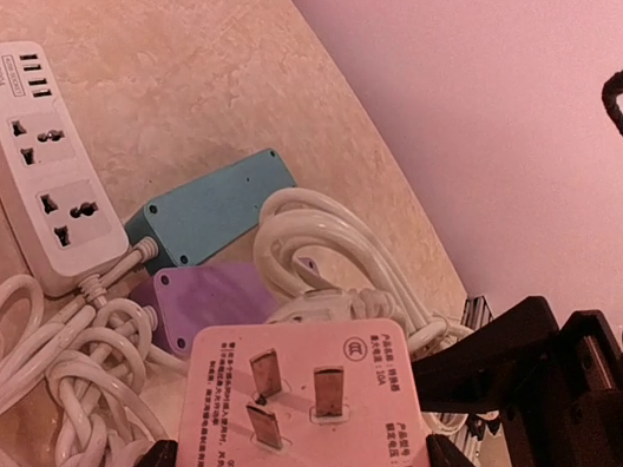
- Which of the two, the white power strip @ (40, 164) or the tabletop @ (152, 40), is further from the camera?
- the tabletop
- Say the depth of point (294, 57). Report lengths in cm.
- approximately 54.6 cm
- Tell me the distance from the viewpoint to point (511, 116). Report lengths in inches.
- approximately 24.9 in
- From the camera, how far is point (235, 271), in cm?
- approximately 26.5 cm
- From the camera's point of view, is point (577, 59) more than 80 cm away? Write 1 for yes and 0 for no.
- 0
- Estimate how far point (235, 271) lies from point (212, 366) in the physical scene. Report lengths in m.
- approximately 0.162 m
